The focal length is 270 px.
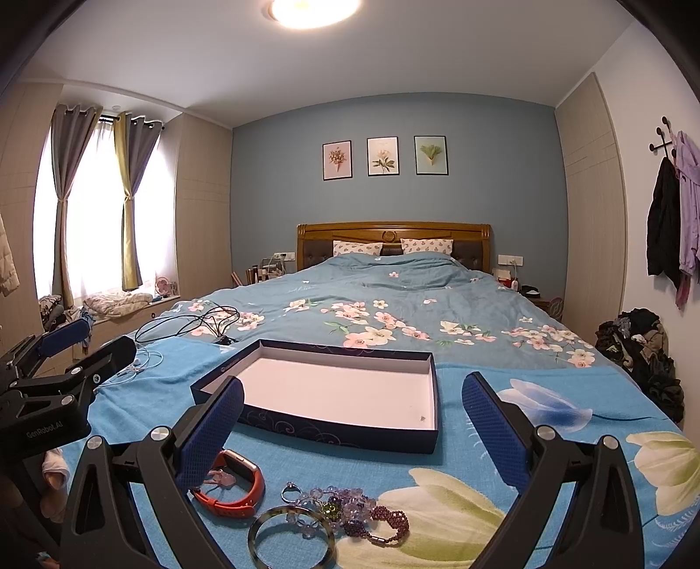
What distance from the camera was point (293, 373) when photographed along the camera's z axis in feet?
1.316

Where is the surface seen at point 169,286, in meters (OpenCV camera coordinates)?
(-1.769, -0.165, 2.188)

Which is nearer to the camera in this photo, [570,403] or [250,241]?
[570,403]

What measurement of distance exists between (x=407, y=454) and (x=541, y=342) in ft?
2.272

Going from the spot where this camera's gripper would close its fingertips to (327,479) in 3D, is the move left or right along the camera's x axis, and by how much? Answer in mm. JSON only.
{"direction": "left", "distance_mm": 23}

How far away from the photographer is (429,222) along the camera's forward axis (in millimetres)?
2208

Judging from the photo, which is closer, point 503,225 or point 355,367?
point 355,367

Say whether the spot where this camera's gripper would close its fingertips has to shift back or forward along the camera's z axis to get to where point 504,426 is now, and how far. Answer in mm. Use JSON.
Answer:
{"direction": "back", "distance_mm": 61}

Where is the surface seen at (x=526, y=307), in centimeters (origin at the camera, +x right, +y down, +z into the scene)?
(79.2, 1.9, 103.2)

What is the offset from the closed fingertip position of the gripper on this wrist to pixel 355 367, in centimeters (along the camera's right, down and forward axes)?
(0.4, 6.4, 28.8)

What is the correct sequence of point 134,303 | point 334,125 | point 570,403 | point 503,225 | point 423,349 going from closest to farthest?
point 570,403, point 423,349, point 134,303, point 503,225, point 334,125

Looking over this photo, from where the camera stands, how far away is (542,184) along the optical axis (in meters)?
1.851

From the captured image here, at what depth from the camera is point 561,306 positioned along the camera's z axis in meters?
2.027

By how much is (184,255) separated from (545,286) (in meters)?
3.493

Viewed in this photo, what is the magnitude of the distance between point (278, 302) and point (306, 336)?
52.4 centimetres

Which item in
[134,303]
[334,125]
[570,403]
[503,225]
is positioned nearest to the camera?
[570,403]

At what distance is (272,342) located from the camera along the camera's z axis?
45.5 centimetres

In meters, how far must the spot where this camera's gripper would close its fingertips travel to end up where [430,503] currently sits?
0.147

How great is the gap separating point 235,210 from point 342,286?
220.6 cm

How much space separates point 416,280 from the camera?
172.5 cm

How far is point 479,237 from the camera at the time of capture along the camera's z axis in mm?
2085

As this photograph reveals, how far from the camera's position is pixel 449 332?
2.757 feet

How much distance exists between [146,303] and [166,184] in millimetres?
1187

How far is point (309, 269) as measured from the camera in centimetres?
201.2

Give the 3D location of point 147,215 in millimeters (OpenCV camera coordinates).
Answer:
(-2020, -874, 1992)

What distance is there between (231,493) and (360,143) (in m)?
2.681
